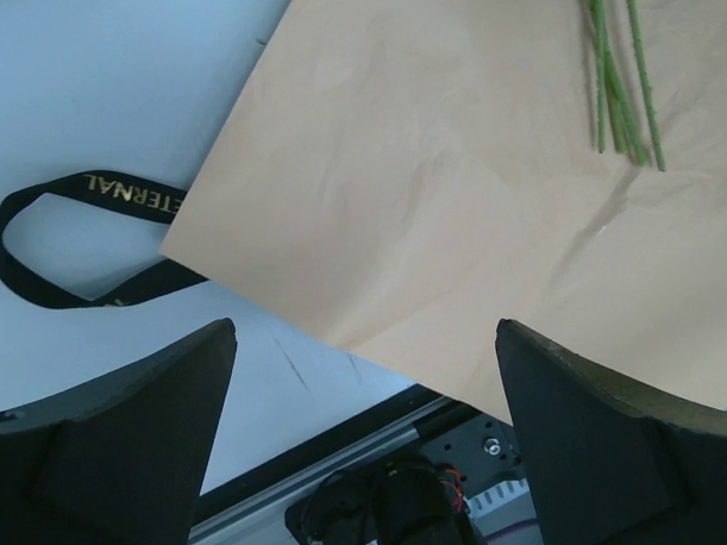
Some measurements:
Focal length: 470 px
For this photo, is the surface at [688, 158] or the surface at [709, 425] closer to the camera?
=> the surface at [709, 425]
Need depth of the surface at [298, 251] from the camera. Give it in meters.
=> about 0.321 m
Distance, the surface at [298, 251] to the surface at [688, 158], in meters?
=> about 0.314 m
What's the depth of the surface at [599, 73] in this frame, in meters?
=> about 0.324 m
Tell me if the surface at [559, 261] is farther away than the surface at [725, 420]. Answer yes or no.
=> yes
How far is the surface at [725, 420] located from the surface at [433, 515], in meters?
=> about 0.320 m
